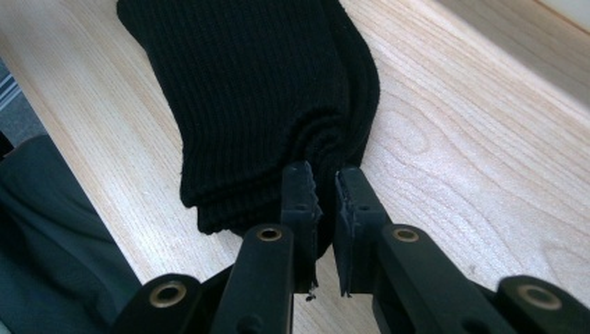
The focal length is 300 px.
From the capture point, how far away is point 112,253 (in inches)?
7.74

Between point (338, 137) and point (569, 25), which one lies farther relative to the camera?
point (569, 25)

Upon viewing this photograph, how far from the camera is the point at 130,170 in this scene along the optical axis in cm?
15.1

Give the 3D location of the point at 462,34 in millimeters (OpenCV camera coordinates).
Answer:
(73, -58, 130)

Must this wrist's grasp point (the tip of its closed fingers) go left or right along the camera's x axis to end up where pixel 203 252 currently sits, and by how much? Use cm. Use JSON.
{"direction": "left", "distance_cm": 4.9}

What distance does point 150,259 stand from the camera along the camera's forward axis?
0.14m

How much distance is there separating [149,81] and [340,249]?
13.8cm

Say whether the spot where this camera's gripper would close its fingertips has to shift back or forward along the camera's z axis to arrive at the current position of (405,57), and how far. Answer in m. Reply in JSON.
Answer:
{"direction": "forward", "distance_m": 0.021}

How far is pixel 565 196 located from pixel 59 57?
0.853 ft

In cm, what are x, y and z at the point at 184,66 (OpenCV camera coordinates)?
(-4.4, -4.0, 12.1)

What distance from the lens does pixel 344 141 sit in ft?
0.33

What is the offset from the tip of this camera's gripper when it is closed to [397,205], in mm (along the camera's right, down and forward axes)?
(33, 9, 10)

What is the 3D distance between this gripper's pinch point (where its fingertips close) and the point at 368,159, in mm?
29

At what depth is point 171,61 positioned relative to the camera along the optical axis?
12.2 cm

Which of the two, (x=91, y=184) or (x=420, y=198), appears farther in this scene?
(x=91, y=184)

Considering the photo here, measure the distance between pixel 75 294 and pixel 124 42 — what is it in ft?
0.51

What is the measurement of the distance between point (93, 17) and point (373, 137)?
0.584 feet

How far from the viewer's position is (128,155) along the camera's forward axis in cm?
15.3

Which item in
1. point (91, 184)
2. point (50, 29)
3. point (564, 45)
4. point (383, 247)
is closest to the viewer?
point (383, 247)

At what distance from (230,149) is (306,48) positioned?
4.7cm

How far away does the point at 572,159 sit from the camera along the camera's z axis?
0.11 metres

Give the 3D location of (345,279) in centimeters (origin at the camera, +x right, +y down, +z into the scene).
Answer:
(1.3, 2.8, 7.5)

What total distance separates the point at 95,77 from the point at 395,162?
0.17 metres

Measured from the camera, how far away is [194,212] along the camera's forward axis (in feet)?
0.46

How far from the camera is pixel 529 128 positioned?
0.385 feet

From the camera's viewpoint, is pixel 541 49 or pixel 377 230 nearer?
pixel 377 230

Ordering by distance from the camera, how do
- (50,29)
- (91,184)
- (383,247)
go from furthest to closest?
(50,29)
(91,184)
(383,247)
